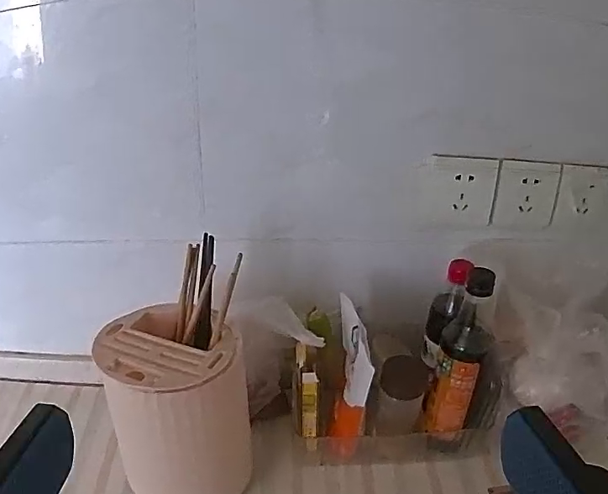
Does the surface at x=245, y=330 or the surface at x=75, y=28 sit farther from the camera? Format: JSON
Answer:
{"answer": "surface at x=245, y=330"}
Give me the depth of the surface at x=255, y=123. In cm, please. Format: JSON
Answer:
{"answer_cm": 53.9}
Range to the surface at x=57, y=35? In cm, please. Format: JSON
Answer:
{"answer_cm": 47.6}
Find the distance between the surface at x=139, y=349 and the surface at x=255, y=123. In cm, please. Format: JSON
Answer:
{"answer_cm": 26.1}
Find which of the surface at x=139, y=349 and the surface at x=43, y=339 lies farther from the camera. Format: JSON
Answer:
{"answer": "surface at x=43, y=339"}
